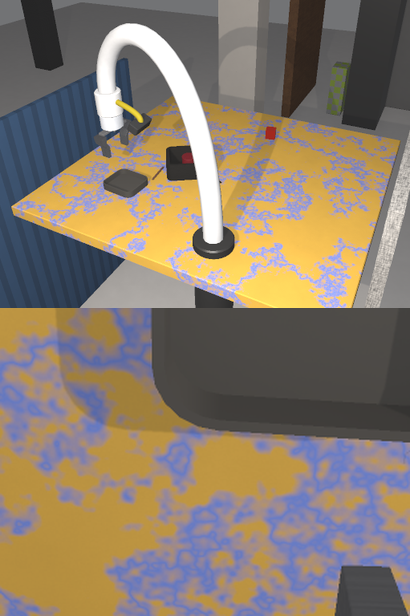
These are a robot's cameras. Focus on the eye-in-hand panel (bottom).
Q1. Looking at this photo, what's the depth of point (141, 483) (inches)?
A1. Its depth is about 8.1 inches.

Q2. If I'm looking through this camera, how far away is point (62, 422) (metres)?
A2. It's 0.196 metres away.

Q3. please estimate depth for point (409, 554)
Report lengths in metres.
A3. The camera is 0.215 metres from point (409, 554).

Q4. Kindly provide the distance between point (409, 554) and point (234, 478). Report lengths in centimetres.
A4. Estimated: 6.1 centimetres.

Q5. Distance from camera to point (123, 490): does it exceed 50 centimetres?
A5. No

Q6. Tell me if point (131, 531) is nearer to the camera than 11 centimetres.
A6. No

